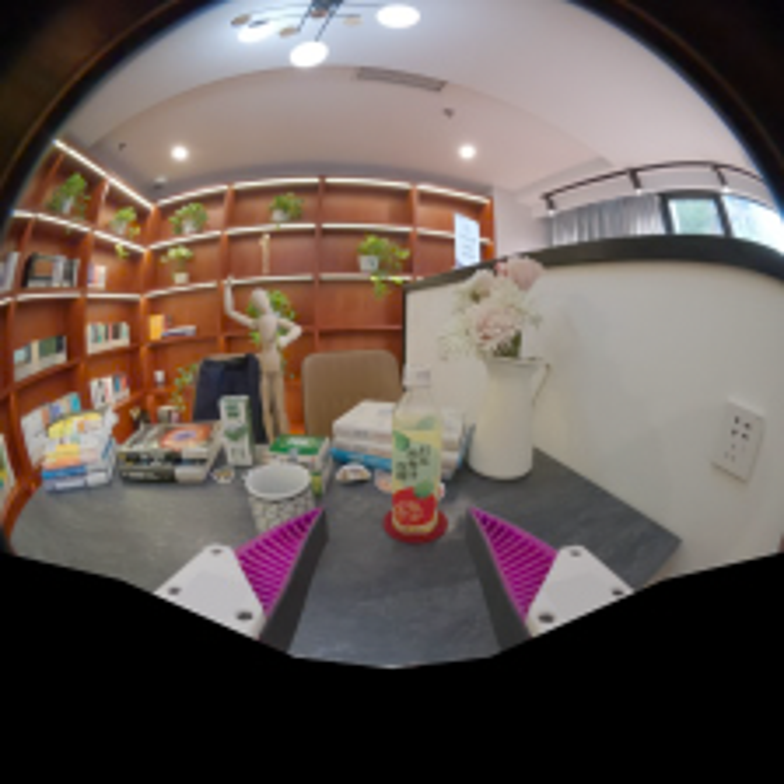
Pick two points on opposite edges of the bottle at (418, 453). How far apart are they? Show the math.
True size ≈ 5.1 cm
Endpoints: (393, 453), (439, 453)
Apparent size = 439 − 393 = 46 px
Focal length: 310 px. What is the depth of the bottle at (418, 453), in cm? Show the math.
Distance from the camera = focal length × true size / apparent size = 310 × 5.1 / 46 = 34.4 cm
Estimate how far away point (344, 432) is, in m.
0.550
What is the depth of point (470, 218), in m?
2.565
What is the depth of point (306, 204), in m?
2.203
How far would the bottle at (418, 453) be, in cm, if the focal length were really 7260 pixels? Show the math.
Distance from the camera = focal length × true size / apparent size = 7260 × 5.1 / 46 = 804.9 cm
